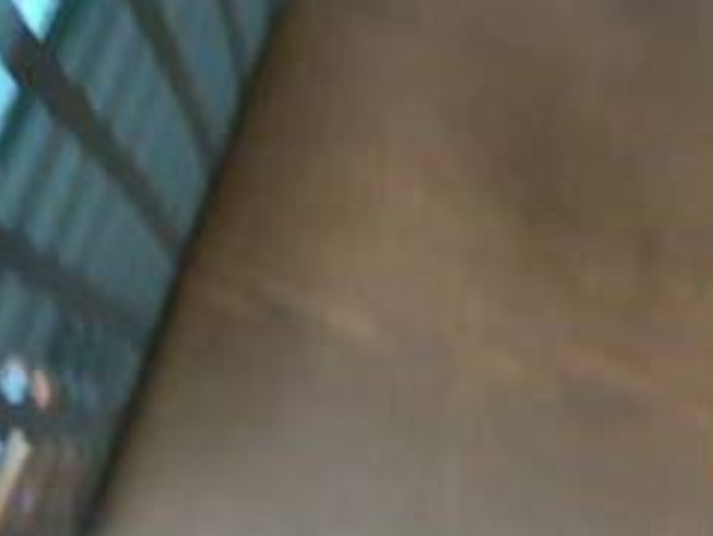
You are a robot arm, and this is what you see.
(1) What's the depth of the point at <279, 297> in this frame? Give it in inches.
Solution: 16.8 in
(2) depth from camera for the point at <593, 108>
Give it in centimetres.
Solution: 43.5 cm
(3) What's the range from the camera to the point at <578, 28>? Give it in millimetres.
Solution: 444 mm
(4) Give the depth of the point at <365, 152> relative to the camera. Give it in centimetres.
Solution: 43.8 cm
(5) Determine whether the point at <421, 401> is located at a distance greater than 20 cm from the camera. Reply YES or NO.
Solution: YES
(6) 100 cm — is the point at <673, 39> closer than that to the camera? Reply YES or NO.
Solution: YES
